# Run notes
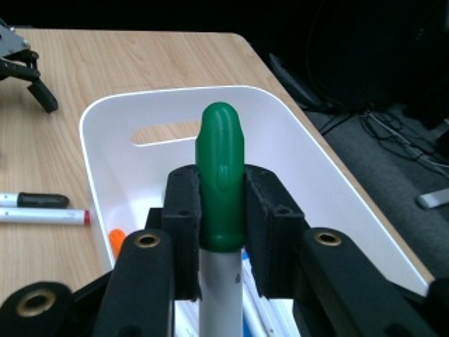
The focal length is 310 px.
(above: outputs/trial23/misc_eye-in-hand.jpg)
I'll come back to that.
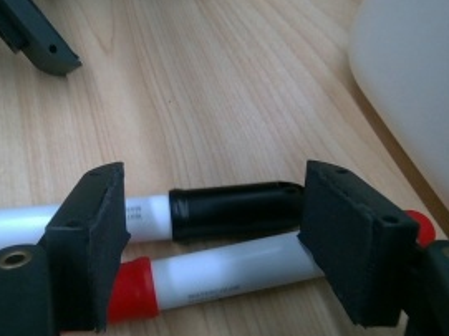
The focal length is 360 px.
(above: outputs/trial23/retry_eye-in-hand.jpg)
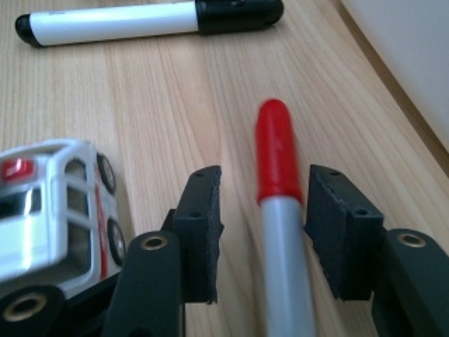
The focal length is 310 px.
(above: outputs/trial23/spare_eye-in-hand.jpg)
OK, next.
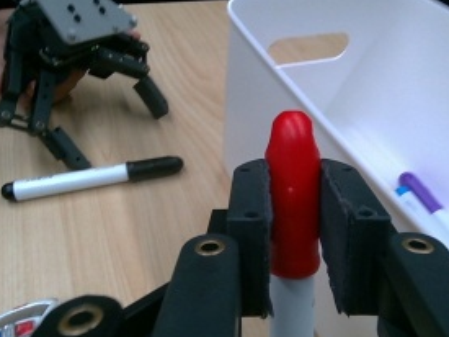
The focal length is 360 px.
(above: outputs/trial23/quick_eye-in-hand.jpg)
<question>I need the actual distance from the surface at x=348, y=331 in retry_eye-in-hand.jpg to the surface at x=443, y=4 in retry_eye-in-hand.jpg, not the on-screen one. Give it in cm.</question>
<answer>Straight line: 9.9 cm.</answer>
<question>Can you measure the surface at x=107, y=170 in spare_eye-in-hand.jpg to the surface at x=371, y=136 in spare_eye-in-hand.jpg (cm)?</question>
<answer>~11.5 cm</answer>
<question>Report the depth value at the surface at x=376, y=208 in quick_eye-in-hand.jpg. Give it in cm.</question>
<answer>About 7.3 cm from the camera.</answer>
